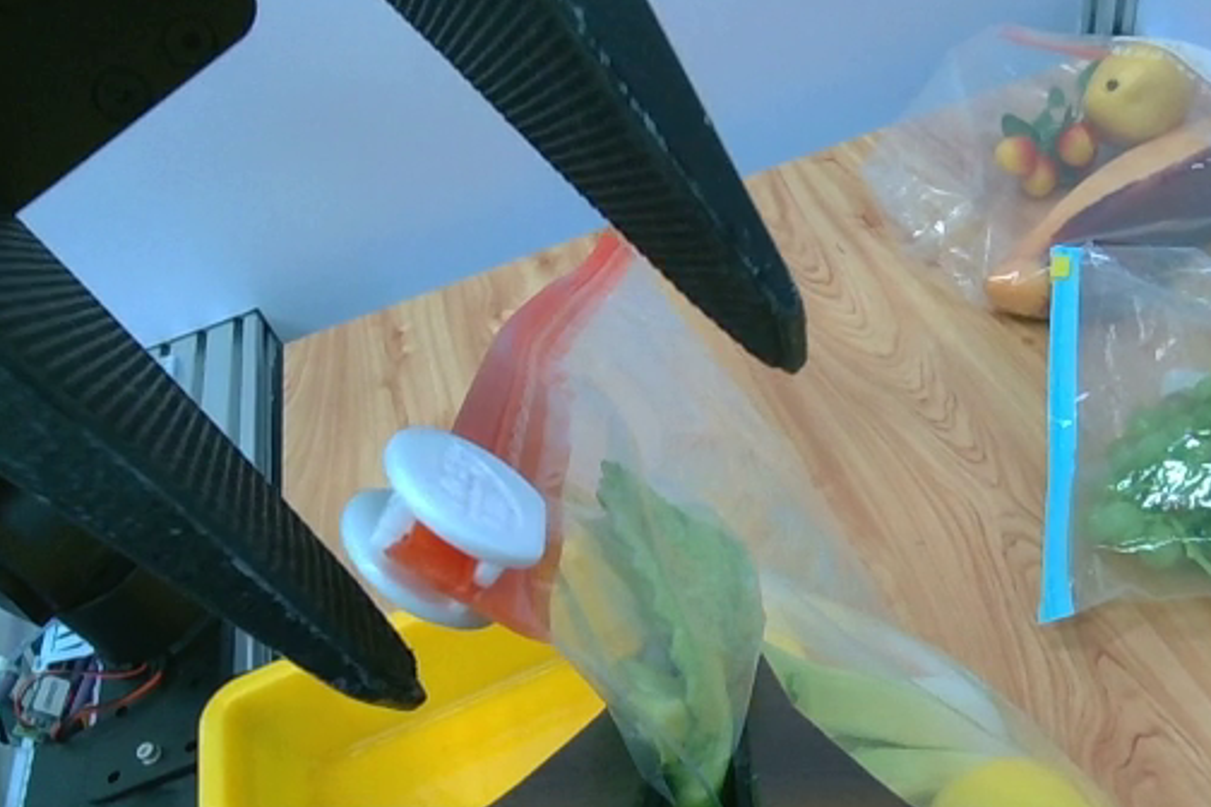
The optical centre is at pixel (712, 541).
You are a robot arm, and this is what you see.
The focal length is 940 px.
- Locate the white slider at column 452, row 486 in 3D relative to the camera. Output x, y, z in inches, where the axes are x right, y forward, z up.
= (-0.8, 2.8, 0.2)
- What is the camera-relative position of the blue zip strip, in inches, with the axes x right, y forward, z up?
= (5.8, 15.6, -1.1)
